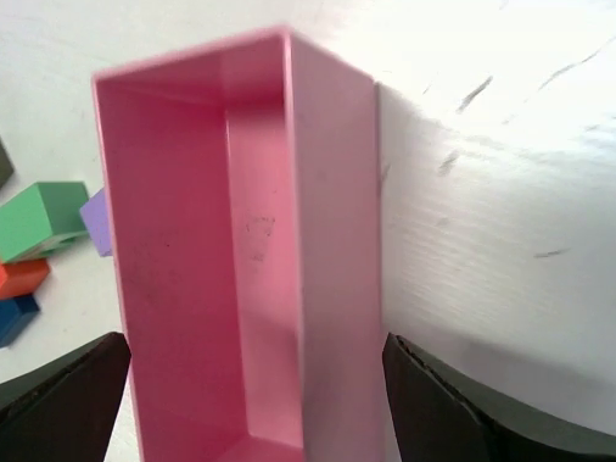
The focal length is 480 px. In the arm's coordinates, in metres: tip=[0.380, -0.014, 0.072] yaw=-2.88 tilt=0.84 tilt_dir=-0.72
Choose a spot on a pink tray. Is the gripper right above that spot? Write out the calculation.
Pink tray: at (241, 139)
Going straight down, the gripper lands at: (343, 303)
Error right in the image ≈ -0.049 m
Error up in the image ≈ 0.069 m
Image right, in the arm's axes = (cos(yaw), sin(yaw)) = (cos(-2.88), sin(-2.88)) = (-0.966, -0.259)
Image up, in the arm's axes = (-sin(yaw), cos(yaw)) = (0.259, -0.966)
Move = error right · image right + error up · image up = -0.049 · (-0.966, -0.259) + 0.069 · (0.259, -0.966) = (0.065, -0.054) m
Target = tip + move = (0.380, -0.014) + (0.065, -0.054) = (0.445, -0.068) m
Length of the move = √(0.065² + (-0.054)²) = 0.085 m
Lined up (within 0.02 m)? 0.085 ≥ 0.02, so no
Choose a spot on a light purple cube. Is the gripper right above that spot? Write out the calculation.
Light purple cube: at (95, 209)
Going straight down, the gripper lands at: (343, 303)
Error right in the image ≈ -0.135 m
Error up in the image ≈ 0.037 m
Image right, in the arm's axes = (cos(yaw), sin(yaw)) = (cos(-2.88), sin(-2.88)) = (-0.966, -0.259)
Image up, in the arm's axes = (-sin(yaw), cos(yaw)) = (0.259, -0.966)
Move = error right · image right + error up · image up = -0.135 · (-0.966, -0.259) + 0.037 · (0.259, -0.966) = (0.140, -0.001) m
Target = tip + move = (0.380, -0.014) + (0.140, -0.001) = (0.520, -0.015) m
Length of the move = √(0.140² + (-0.001)²) = 0.140 m
Lined up (within 0.02 m)? 0.140 ≥ 0.02, so no
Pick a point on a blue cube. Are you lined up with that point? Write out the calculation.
Blue cube: at (0, 321)
Going straight down, the gripper lands at: (343, 303)
Error right in the image ≈ -0.243 m
Error up in the image ≈ -0.041 m
Image right, in the arm's axes = (cos(yaw), sin(yaw)) = (cos(-2.88), sin(-2.88)) = (-0.966, -0.259)
Image up, in the arm's axes = (-sin(yaw), cos(yaw)) = (0.259, -0.966)
Move = error right · image right + error up · image up = -0.243 · (-0.966, -0.259) + (-0.041) · (0.259, -0.966) = (0.224, 0.103) m
Target = tip + move = (0.380, -0.014) + (0.224, 0.103) = (0.604, 0.089) m
Length of the move = √(0.224² + 0.103²) = 0.247 m
Lined up (within 0.02 m)? 0.247 ≥ 0.02, so no
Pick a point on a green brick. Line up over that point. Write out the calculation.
Green brick: at (35, 224)
Going straight down, the gripper lands at: (343, 303)
Error right in the image ≈ -0.166 m
Error up in the image ≈ 0.028 m
Image right, in the arm's axes = (cos(yaw), sin(yaw)) = (cos(-2.88), sin(-2.88)) = (-0.966, -0.259)
Image up, in the arm's axes = (-sin(yaw), cos(yaw)) = (0.259, -0.966)
Move = error right · image right + error up · image up = -0.166 · (-0.966, -0.259) + 0.028 · (0.259, -0.966) = (0.168, 0.016) m
Target = tip + move = (0.380, -0.014) + (0.168, 0.016) = (0.548, 0.002) m
Length of the move = √(0.168² + 0.016²) = 0.169 m
Lined up before the move (within 0.02 m)? 0.169 ≥ 0.02, so no
